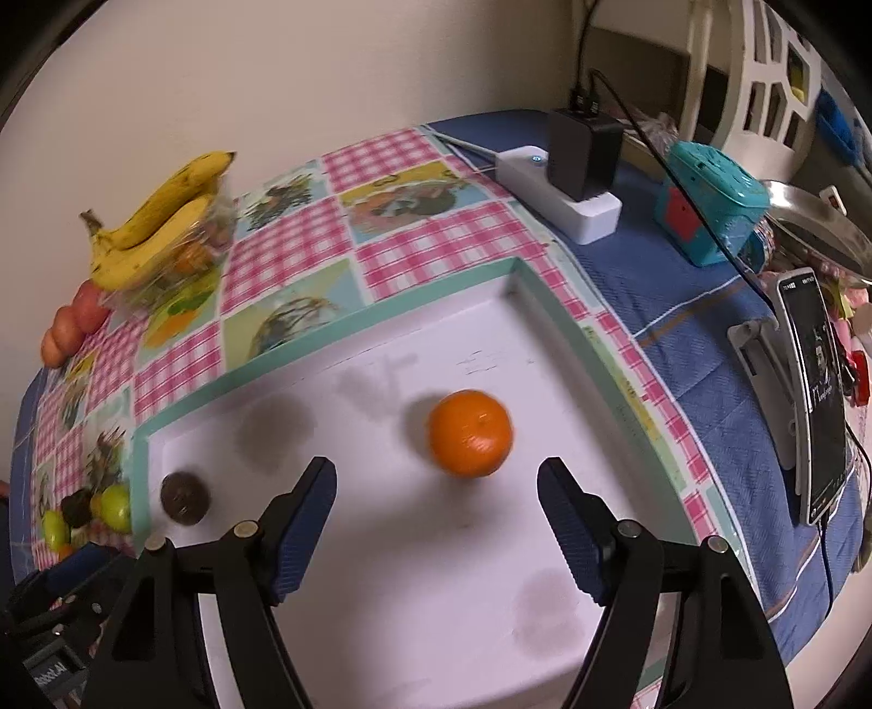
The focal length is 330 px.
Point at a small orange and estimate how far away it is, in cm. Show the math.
Pixel: (470, 427)
Opposite edges: (470, 390), (470, 476)
Apparent span = 476 - 390 = 86 px
Real span ≈ 3.8 cm
Distance from the camera = focal length × real span / apparent span = 330 × 3.8 / 86 = 14.6 cm
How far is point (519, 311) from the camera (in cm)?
19.9
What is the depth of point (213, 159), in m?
0.23
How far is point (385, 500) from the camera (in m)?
0.16
